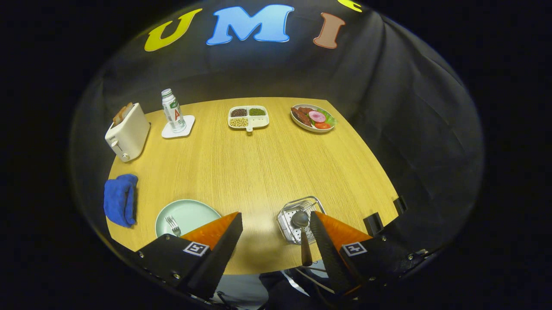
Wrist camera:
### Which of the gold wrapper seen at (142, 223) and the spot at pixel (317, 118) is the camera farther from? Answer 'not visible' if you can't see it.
not visible

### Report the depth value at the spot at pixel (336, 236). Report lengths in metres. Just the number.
0.087

